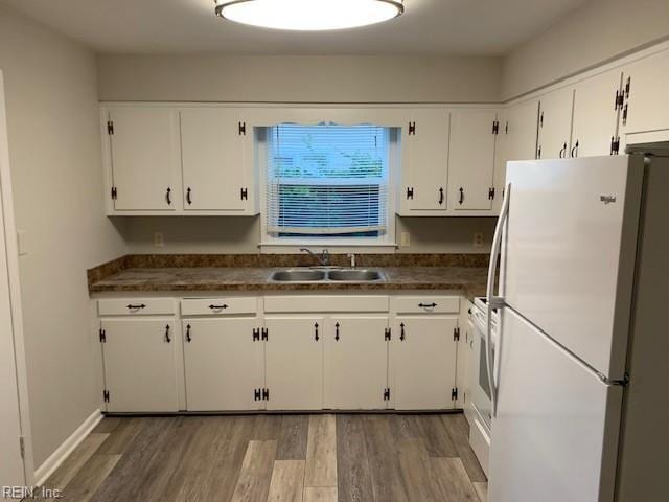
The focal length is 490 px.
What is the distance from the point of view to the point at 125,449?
113 inches

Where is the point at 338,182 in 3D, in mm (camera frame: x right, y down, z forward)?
(28, -526, 3766)

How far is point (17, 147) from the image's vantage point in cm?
239

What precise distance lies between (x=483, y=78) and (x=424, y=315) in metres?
1.66

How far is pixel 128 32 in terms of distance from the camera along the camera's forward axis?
109 inches

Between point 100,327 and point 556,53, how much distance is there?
3.12m

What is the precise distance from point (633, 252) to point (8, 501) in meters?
2.79

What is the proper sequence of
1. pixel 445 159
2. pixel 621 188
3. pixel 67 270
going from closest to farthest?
pixel 621 188
pixel 67 270
pixel 445 159

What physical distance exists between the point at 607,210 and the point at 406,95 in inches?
95.1

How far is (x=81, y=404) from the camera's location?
2996 mm

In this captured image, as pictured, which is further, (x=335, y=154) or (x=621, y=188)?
(x=335, y=154)

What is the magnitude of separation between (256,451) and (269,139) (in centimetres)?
217

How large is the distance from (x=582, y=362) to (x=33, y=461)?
2604mm

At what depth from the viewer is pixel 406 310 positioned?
3174mm

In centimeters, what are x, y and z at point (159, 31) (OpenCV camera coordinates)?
(-98, -123, 274)

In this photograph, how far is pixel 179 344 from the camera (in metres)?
3.18

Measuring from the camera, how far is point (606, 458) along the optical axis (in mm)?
1171

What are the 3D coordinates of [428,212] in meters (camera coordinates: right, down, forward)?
(0.66, -0.27, 3.47)

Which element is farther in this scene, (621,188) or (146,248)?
(146,248)

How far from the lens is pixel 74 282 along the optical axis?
2936 mm

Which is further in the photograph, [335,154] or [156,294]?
[335,154]

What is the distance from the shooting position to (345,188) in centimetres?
378

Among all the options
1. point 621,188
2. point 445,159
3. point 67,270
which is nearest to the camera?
point 621,188
